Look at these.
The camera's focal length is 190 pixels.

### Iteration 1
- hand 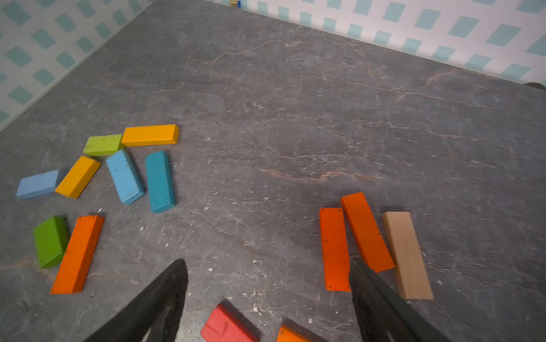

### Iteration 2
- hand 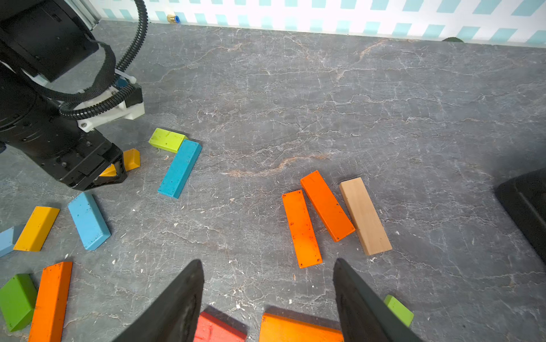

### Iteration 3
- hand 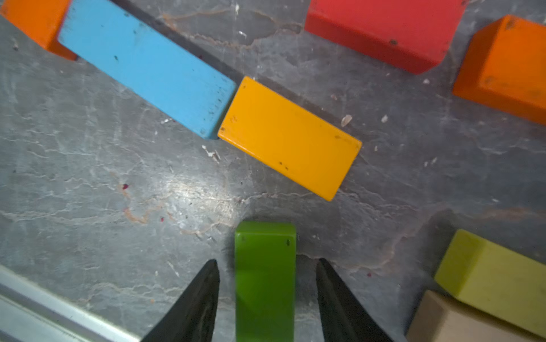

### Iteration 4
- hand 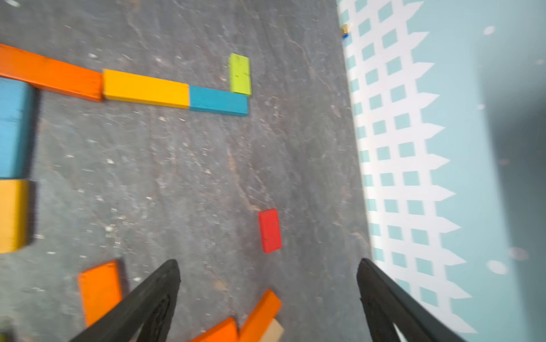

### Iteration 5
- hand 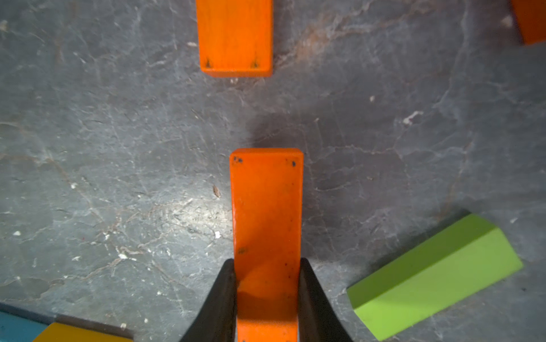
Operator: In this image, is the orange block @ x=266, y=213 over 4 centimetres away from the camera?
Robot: Yes
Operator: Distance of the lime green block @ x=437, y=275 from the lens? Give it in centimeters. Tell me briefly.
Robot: Approximately 9.3 centimetres.
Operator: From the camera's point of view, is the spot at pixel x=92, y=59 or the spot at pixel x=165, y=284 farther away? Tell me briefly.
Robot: The spot at pixel x=165, y=284, it's more distant.
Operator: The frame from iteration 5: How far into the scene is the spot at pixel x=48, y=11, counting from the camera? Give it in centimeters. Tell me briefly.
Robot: Maybe 9.3 centimetres.
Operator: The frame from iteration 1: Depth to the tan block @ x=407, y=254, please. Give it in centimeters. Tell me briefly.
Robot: 23.0 centimetres from the camera.
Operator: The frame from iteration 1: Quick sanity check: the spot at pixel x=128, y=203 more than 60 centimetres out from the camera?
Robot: No
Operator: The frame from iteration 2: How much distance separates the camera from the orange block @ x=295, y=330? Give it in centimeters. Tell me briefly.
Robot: About 20.9 centimetres from the camera.
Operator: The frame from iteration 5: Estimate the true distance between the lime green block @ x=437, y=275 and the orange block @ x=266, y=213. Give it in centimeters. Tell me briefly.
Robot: Somewhere around 9.0 centimetres.
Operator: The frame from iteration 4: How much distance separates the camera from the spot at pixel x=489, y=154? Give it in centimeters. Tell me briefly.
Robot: Close to 33.5 centimetres.
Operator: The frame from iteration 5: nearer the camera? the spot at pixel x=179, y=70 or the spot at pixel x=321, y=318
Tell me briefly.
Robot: It looks like the spot at pixel x=321, y=318 is nearer.
